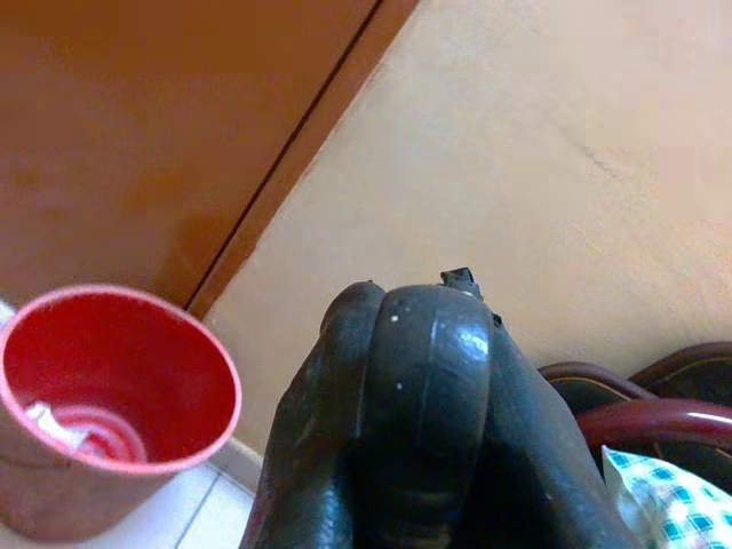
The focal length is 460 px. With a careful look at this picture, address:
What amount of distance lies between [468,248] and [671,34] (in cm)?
30.6

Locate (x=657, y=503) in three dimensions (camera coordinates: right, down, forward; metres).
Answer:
(0.304, 0.245, 0.482)

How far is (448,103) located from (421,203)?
0.12m

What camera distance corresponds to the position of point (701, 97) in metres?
0.48

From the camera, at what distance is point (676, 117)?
0.50 metres

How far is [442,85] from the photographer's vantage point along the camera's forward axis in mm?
527

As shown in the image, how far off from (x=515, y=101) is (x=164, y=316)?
0.57 m

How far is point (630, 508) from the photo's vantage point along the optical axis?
1.593 ft

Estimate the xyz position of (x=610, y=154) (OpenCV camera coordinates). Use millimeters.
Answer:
(277, -129, 524)

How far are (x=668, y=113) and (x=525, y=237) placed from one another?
198 mm

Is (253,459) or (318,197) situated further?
(253,459)

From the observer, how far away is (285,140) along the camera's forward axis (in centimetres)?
59.5

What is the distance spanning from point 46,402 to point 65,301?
7.71 inches

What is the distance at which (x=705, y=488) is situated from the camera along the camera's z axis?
487 mm

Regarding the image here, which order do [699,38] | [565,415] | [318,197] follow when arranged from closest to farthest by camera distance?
[565,415] < [699,38] < [318,197]

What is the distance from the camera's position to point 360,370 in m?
0.06

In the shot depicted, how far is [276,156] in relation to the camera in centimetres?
60.7

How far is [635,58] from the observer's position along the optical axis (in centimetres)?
48.2

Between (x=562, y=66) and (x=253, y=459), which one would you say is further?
(x=253, y=459)

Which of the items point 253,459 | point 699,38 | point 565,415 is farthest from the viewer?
point 253,459

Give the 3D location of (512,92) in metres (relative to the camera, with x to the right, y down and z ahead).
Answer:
(0.164, -0.197, 0.515)

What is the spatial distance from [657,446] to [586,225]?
0.26 meters
